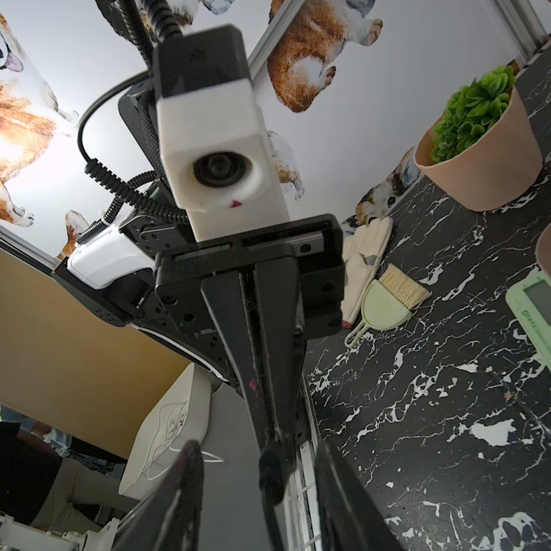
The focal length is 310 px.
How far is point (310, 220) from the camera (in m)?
0.154
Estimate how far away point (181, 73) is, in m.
0.086
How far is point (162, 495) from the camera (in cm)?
6.8
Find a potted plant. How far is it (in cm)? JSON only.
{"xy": [479, 155], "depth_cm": 40.4}
